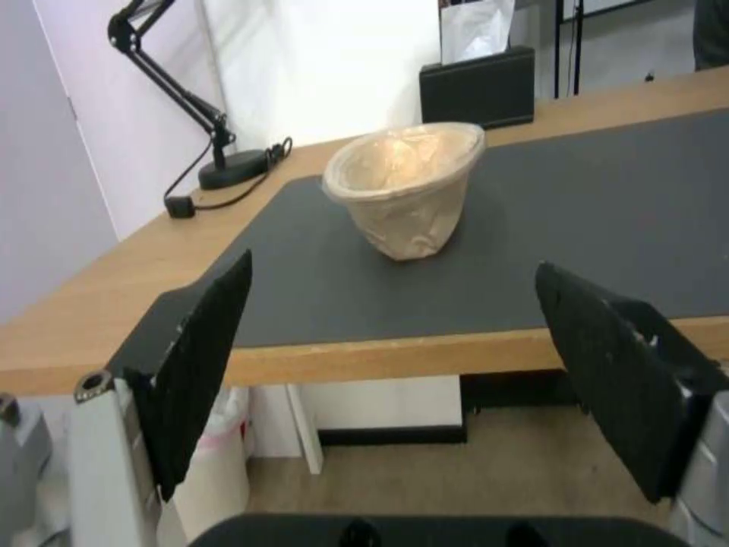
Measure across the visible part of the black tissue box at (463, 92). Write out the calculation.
True size: about 19.6 cm
Endpoints: (421, 99), (533, 83)
Apparent size = sqrt((533 - 421)^2 + (99 - 83)^2) = 113 px
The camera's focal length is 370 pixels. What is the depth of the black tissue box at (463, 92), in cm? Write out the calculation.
Depth = focal length * true size / apparent size = 370 * 19.6 / 113 = 64.2 cm
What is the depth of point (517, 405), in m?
1.26
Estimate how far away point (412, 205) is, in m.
0.29
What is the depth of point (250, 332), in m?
0.32
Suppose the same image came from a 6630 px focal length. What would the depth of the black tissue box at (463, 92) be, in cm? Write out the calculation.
Depth = focal length * true size / apparent size = 6630 * 19.6 / 113 = 1150.0 cm
